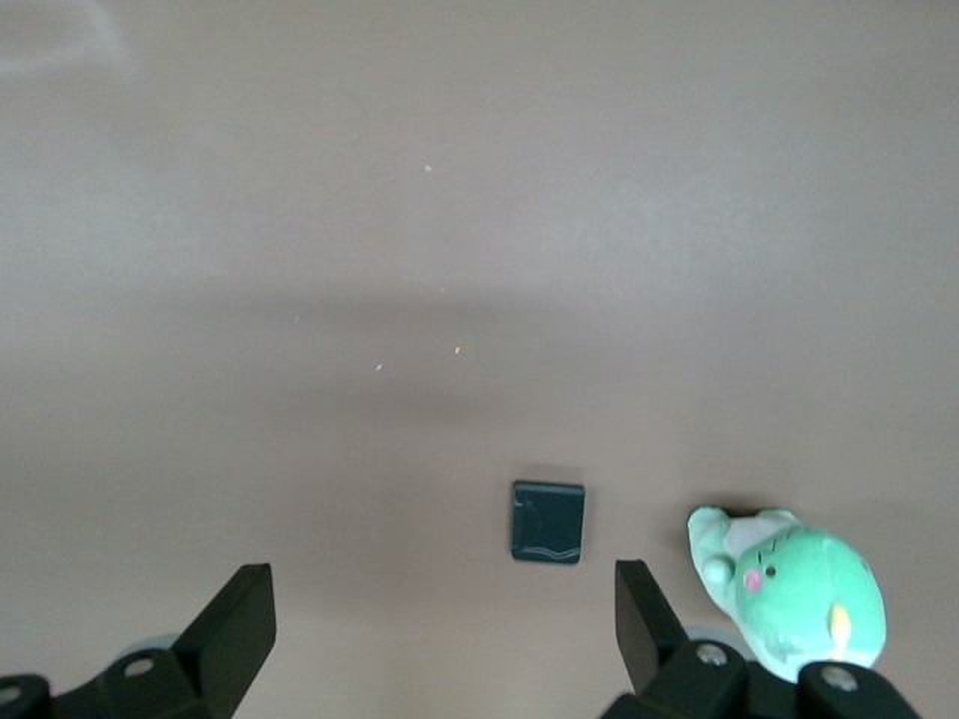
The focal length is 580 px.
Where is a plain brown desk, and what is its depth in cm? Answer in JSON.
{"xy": [451, 225], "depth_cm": 56.6}
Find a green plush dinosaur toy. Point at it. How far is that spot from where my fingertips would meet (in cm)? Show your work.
Where the fingertips would meet: at (444, 572), depth: about 16.4 cm
Green plush dinosaur toy: at (793, 589), depth: about 42.2 cm
Forward = object depth - fingertip depth = 42.2 - 16.4 = 25.8 cm
Right of the fingertips: about 23.9 cm
Down from the fingertips: about 10.7 cm
Total distance = sqrt(forward^2 + right^2 + down^2) = sqrt(25.8^2 + 23.9^2 + 10.7^2) = 36.8 cm
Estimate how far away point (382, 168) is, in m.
0.564
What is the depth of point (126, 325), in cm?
61.6
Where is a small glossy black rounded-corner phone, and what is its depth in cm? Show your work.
Pixel: (547, 522)
Edge pixels: (510, 520), (583, 525)
Size in the image = sqrt((583 - 510)^2 + (525 - 520)^2) = 73 px
Actual size: about 7.5 cm
Depth = focal length * actual size / size in the image = 580 * 7.5 / 73 = 59.6 cm
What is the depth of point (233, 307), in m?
0.601
